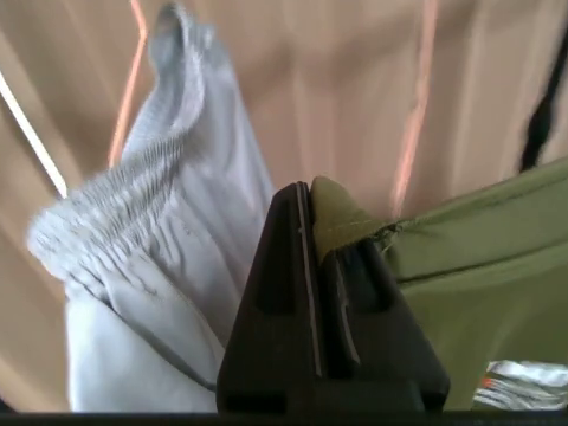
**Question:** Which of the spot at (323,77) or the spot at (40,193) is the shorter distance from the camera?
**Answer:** For the spot at (323,77) versus the spot at (40,193), closer to the camera is the spot at (40,193).

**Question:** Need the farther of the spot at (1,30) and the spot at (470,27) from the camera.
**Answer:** Comparing the spot at (470,27) and the spot at (1,30), the more distant object is the spot at (470,27).

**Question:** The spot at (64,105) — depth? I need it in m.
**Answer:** Along the camera's viewing axis, the spot at (64,105) is 0.435 meters out.

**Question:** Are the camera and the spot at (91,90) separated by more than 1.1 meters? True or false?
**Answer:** False

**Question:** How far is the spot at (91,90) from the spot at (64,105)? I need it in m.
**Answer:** The 3D distance between the spot at (91,90) and the spot at (64,105) comes to 0.035 meters.

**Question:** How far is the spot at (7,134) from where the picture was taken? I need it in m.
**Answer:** The range from the camera to the spot at (7,134) is 0.424 meters.

